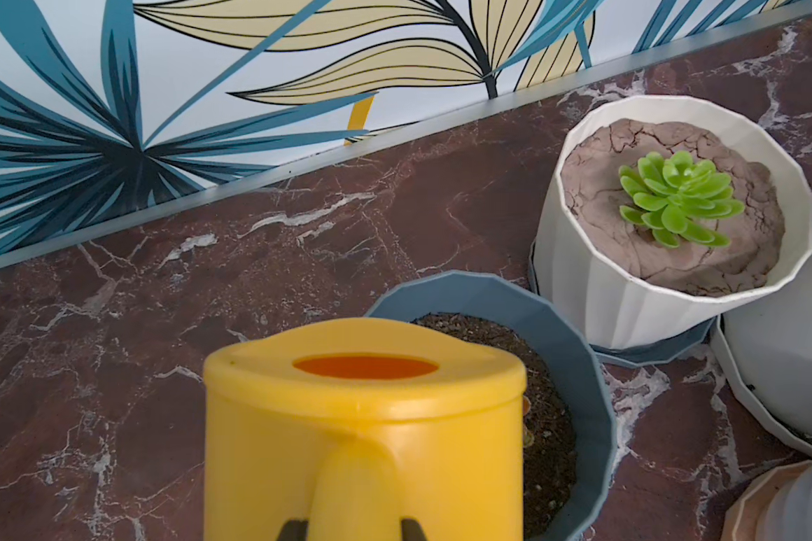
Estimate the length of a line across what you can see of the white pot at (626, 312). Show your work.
True size ≈ 14.4 cm
Edge pixels: (614, 102), (708, 319)
Size in pixels = √((708 - 614)² + (319 - 102)²) = 236 px
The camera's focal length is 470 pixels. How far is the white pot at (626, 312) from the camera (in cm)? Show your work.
Distance from the camera = focal length × true size / size in pixels = 470 × 14.4 / 236 = 28.7 cm
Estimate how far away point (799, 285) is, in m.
0.261
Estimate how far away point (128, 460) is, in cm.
36.3
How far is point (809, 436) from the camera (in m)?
0.304
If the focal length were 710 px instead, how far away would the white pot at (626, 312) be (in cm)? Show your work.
Distance from the camera = focal length × true size / size in pixels = 710 × 14.4 / 236 = 43.3 cm
